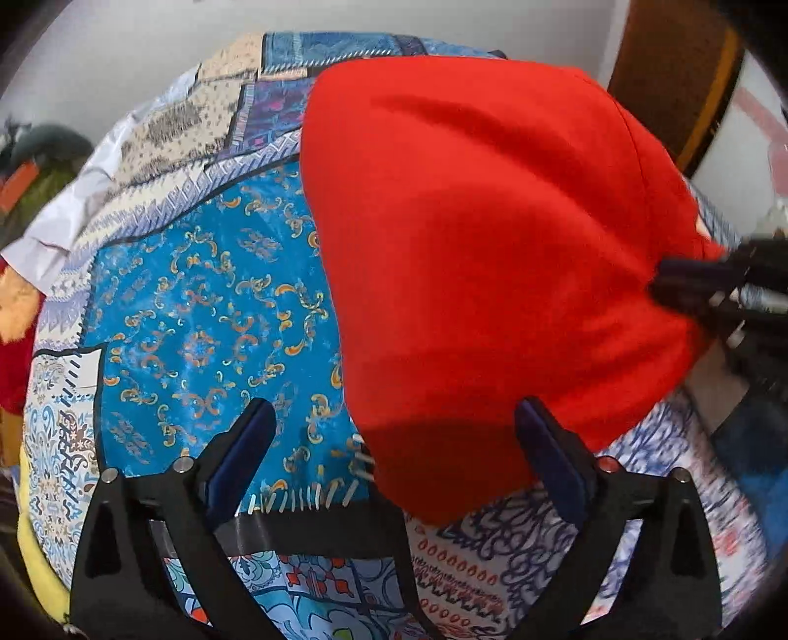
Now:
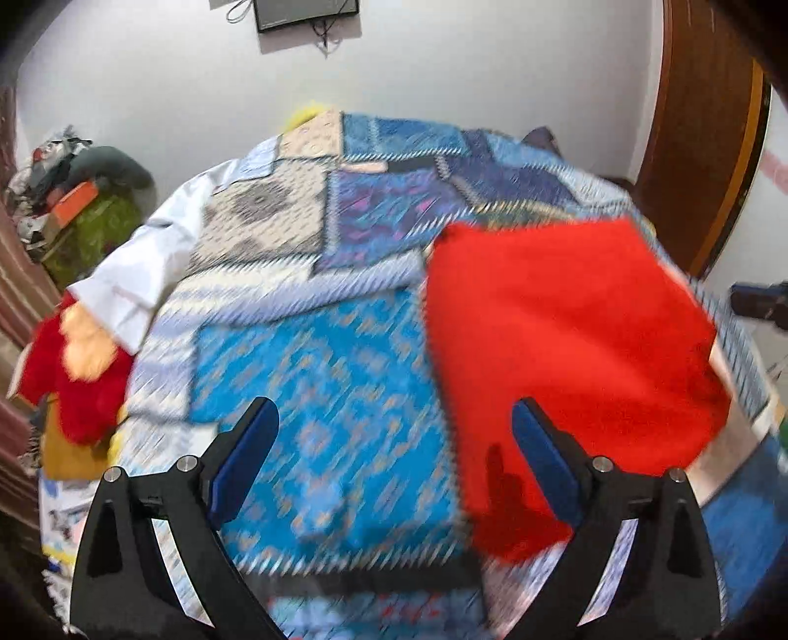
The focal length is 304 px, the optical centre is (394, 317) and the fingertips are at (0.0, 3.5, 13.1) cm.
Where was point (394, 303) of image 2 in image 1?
[289, 173]
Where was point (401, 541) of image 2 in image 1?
[295, 476]
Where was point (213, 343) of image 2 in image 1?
[109, 264]
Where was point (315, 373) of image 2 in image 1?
[202, 272]
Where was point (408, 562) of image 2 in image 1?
[305, 501]
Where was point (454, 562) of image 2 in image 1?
[360, 507]
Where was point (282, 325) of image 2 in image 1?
[173, 226]
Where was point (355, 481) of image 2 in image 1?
[244, 397]
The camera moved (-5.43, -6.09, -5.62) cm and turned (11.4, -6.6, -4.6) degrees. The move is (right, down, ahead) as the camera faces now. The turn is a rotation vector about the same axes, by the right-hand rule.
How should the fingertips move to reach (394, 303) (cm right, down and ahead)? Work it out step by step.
Match in image 1: (289, 173)
Lens distortion: too large to triangulate
Depth ≈ 30.4 cm
Right of the camera = (x − centre x) × depth ÷ focal length = (394 − 394) × 30.4 ÷ 304 = 0.0 cm
Down from the camera = (y − centre y) × depth ÷ focal length = (303 − 317) × 30.4 ÷ 304 = -1.4 cm
From the fingertips = (right, down, depth) − fingertips = (0.0, -1.4, 30.4) − (0.0, 3.5, 13.1) = (0.0, -4.9, 17.3) cm
Between the fingers? no
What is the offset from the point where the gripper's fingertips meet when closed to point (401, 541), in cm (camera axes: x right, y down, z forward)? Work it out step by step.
Match in image 1: (295, 476)
Lens distortion: too large to triangulate
Depth ≈ 19.2 cm
Right of the camera ≈ 0.5 cm
Down from the camera ≈ 17.8 cm
From the fingertips = (right, down, depth) − fingertips = (0.5, 17.8, 19.2) − (0.0, 3.5, 13.1) = (0.5, 14.3, 6.1) cm
Between the fingers? no
